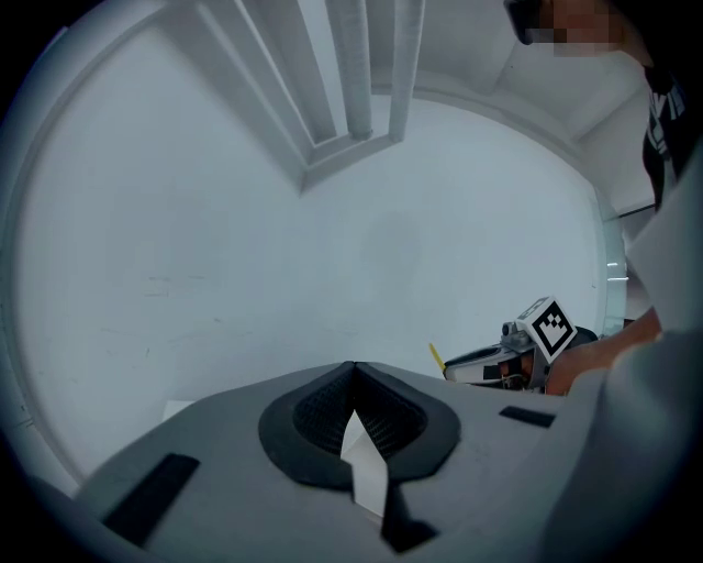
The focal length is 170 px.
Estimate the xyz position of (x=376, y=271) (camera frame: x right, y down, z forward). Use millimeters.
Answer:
(108, -45, 772)

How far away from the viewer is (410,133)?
2.589 feet

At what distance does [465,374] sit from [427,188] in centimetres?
87.4

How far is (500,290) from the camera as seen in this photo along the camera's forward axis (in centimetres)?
69.1

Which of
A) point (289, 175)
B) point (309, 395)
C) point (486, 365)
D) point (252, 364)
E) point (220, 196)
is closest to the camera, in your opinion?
point (309, 395)

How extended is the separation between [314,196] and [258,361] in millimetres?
878

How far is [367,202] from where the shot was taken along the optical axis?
2.603 feet

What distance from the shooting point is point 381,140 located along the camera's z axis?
80.6 centimetres

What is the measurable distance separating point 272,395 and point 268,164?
2.533 ft

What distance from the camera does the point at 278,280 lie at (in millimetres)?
780

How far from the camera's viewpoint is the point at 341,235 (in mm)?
800

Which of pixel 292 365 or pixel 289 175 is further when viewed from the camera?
pixel 292 365

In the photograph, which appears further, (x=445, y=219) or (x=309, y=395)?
(x=445, y=219)

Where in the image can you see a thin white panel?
(363, 463)

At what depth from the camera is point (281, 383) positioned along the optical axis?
7.7cm

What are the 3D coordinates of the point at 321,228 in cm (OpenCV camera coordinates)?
(-16.2, -26.7, 81.3)

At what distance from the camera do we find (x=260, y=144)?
468mm

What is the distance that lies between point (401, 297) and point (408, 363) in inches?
12.82
